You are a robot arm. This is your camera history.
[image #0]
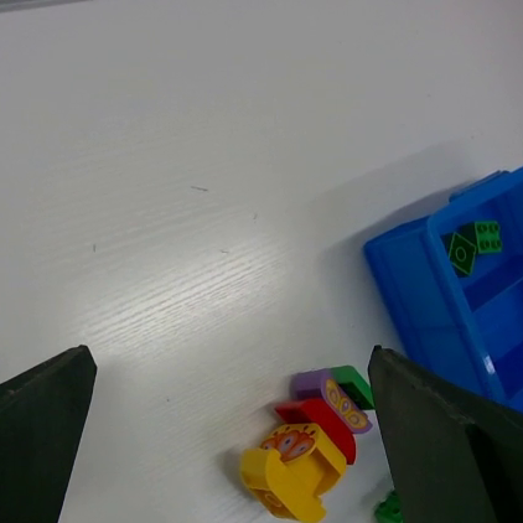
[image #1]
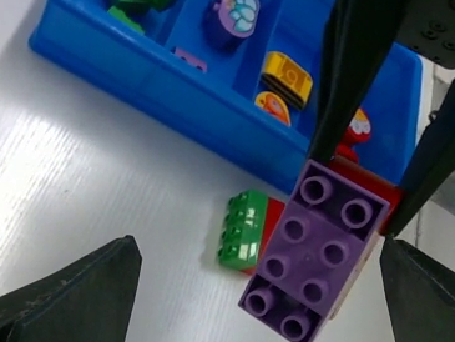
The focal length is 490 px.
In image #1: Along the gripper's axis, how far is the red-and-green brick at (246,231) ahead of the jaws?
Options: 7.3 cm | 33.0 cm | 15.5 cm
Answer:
15.5 cm
